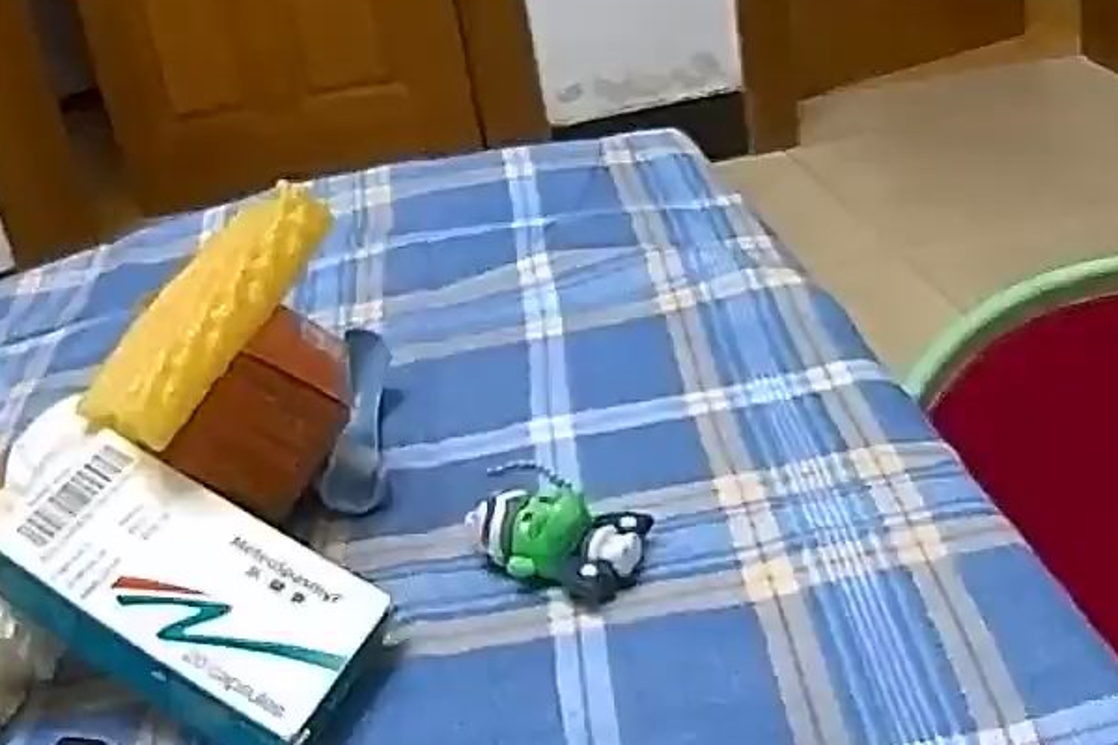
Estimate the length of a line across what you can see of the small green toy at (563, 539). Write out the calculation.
Actual size ≈ 4.4 cm
Edge pixels: (479, 504), (639, 571)
Size in the image = √((639 - 479)² + (571 - 504)²) = 173 px
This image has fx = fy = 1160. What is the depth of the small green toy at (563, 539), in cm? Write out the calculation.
Depth = focal length · actual size / size in the image = 1160 · 4.4 / 173 = 29.5 cm
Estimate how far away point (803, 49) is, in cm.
225.7
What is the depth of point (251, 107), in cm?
212.5
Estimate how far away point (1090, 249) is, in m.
1.584
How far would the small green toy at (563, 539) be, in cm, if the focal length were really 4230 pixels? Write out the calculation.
Depth = focal length · actual size / size in the image = 4230 · 4.4 / 173 = 107.6 cm
